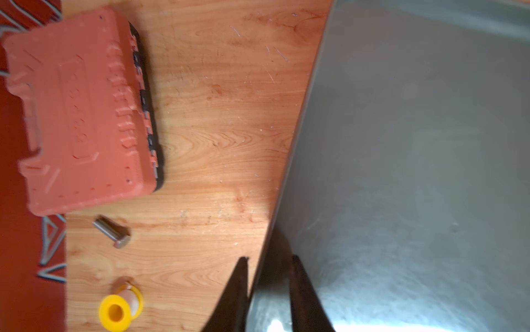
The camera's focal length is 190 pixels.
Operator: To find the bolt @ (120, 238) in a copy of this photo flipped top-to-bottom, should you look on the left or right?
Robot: Left.
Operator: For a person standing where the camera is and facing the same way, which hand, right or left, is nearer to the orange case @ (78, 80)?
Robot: Left.
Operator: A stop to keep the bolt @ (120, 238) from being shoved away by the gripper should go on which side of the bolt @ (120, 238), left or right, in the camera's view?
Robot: Left.
